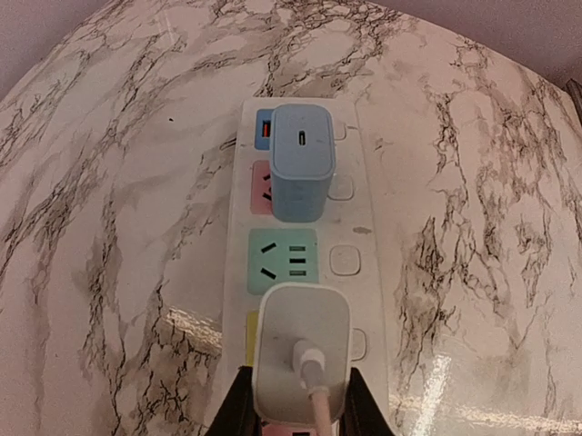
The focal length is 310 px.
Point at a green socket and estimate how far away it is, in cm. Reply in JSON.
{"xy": [283, 261], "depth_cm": 14.9}
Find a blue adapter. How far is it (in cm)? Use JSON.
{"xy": [303, 162], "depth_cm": 12.4}
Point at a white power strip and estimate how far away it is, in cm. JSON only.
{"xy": [368, 210], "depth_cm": 16.3}
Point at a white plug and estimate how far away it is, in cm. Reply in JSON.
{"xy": [303, 350], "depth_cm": 7.6}
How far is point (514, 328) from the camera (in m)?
0.166
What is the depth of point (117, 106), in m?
0.229
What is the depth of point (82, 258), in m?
0.173
